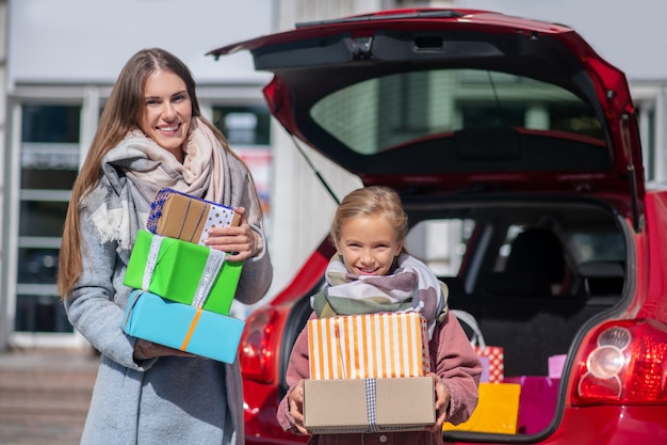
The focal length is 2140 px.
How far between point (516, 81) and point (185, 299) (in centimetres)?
293

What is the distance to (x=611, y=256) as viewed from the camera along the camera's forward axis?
12266 mm

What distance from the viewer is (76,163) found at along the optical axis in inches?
826

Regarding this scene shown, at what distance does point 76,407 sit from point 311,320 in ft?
36.1

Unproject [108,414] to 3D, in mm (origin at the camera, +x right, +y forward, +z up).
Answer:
(-554, 5270, -471)

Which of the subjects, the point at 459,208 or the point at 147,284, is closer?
the point at 147,284

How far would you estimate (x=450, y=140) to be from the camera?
28.3ft

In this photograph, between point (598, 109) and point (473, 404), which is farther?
point (598, 109)

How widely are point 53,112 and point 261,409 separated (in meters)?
14.0

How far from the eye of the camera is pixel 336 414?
4883 mm

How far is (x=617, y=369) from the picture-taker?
20.7ft

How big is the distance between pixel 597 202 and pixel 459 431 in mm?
1534

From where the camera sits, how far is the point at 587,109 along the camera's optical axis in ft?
24.7

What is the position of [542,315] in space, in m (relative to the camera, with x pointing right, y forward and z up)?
(0.86, 8.84, -0.38)

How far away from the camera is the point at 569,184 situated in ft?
27.5

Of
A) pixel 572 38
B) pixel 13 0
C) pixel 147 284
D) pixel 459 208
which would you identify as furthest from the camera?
pixel 13 0

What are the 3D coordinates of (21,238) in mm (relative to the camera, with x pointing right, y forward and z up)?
(-3042, 20922, -156)

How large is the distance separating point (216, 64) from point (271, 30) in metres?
0.78

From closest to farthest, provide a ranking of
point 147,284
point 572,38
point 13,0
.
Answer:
point 147,284, point 572,38, point 13,0

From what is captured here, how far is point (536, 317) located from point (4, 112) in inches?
485

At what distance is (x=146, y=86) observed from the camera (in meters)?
5.51

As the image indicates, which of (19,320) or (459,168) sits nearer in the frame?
(459,168)

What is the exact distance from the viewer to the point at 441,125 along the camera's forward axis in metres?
18.7
